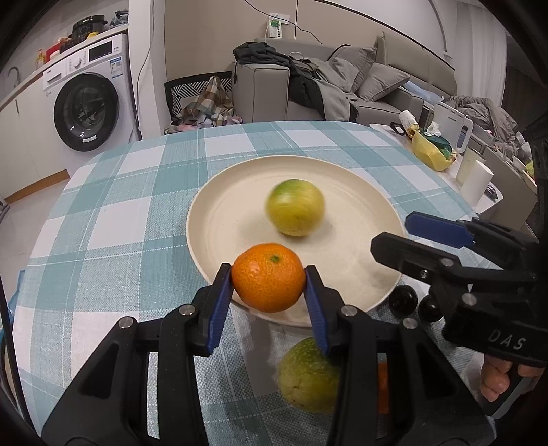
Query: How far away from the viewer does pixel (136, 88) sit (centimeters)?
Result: Close to 92 centimeters.
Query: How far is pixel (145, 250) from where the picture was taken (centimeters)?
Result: Maybe 18 centimeters.
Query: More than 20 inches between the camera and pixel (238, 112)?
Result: yes
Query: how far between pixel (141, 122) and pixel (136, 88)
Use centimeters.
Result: Approximately 24 centimeters.
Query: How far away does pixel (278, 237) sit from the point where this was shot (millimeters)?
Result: Maybe 203 millimeters.
